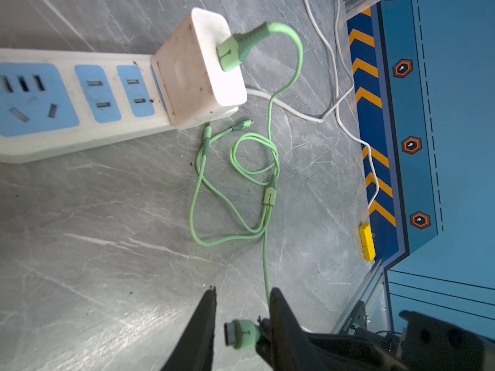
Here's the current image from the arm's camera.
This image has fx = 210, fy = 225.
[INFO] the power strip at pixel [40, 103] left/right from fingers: left 4.4 inches
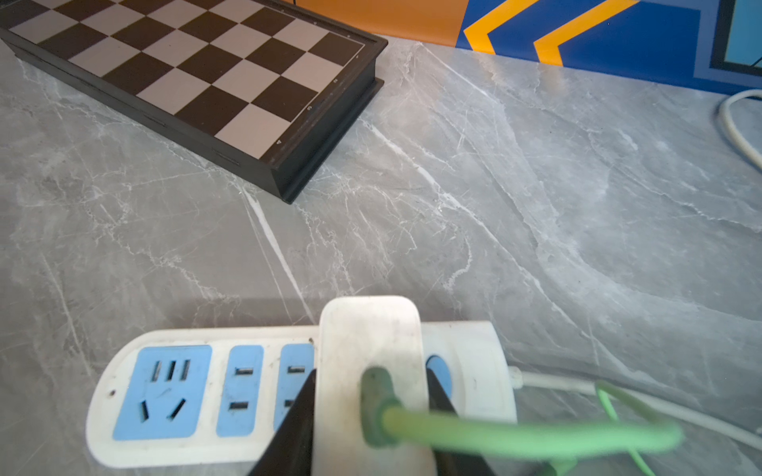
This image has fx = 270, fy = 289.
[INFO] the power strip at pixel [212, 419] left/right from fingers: left 2.8 inches
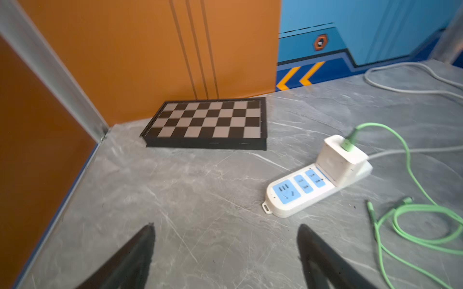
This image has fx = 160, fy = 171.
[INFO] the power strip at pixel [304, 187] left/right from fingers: right 5.1 inches
